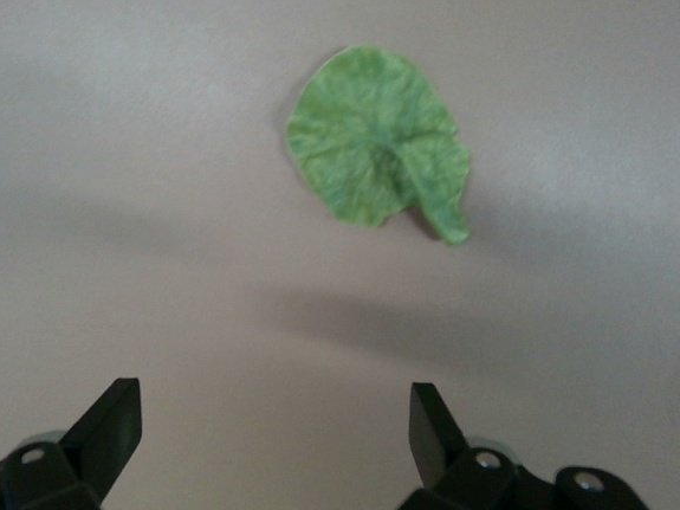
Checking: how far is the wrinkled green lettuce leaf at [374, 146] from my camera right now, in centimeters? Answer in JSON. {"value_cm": 30.8}
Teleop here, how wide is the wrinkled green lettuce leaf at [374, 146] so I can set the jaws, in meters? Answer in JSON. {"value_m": 0.121}
